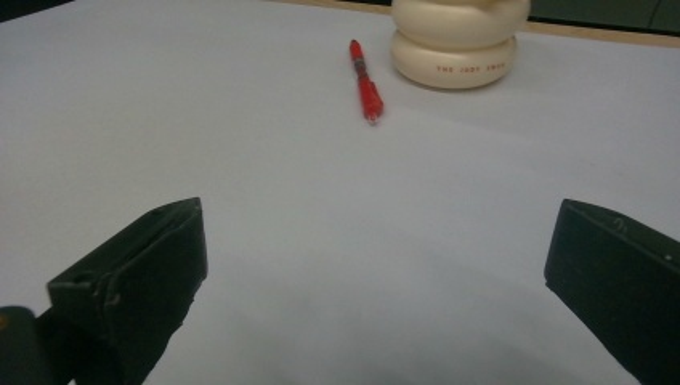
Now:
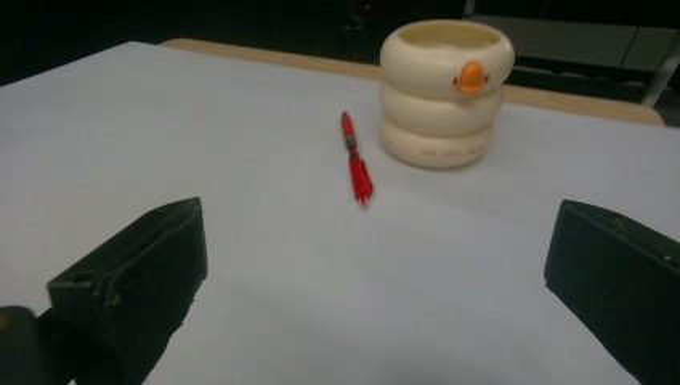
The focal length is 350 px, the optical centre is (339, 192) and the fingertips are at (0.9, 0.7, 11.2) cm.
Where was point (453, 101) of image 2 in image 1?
[473, 5]
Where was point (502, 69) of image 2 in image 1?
out of view
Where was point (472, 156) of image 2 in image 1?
[492, 75]
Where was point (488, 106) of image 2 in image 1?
[512, 14]
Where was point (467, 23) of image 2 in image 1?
out of view
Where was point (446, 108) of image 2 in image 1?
[466, 13]
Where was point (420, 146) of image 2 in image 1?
[435, 62]
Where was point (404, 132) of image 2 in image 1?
[418, 48]
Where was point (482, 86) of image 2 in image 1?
out of view
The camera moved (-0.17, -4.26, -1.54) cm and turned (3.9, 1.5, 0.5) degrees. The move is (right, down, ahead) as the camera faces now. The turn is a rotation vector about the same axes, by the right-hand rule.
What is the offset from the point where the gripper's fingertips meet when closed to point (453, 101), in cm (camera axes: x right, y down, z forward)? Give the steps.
In image 1: (473, 5)
Lens distortion: small
Corrected for the turn = (473, 5) rotated by (-3.9, -1.5, -0.5) degrees = (457, 35)
Disparity in y = 35 − 101 = -66 px
Pixels from centre = 35 − 192 = -157 px
Depth = (focal length × move down − pixels from centre × move ahead) ÷ disparity = (350 × (-4.26) − (-157) × (-1.54)) ÷ (-66) = (-1491 − 241.78) ÷ (-66) = -1732.78 ÷ (-66) = 26.3 cm
Right of the camera = (x − centre x) × depth ÷ focal length = (453 − 339) × 26.3 ÷ 350 = 8.6 cm
Down from the camera = (y − centre y) × depth ÷ focal length = (101 − 192) × 26.3 ÷ 350 = -6.8 cm
Offset = (right, down, depth) − fingertips = (8.6, -6.8, 26.3) − (0.9, 0.7, 11.2) = (7.7, -7.5, 15.1) cm
Would the fingertips close on that exact spot? no
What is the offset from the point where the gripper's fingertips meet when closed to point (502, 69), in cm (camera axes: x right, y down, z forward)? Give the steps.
In image 1: out of view, so can't triangulate
Depth by eye ≈ 25.1 cm
Right of the camera = (x − centre x) × depth ÷ focal length = (502 − 339) × 25.1 ÷ 350 = 11.7 cm
Down from the camera = (y − centre y) × depth ÷ focal length = (69 − 192) × 25.1 ÷ 350 = -8.8 cm
Offset = (right, down, depth) − fingertips = (11.7, -8.8, 25.1) − (0.9, 0.7, 11.2) = (10.8, -9.5, 13.9) cm
Would the fingertips close on that exact spot? no
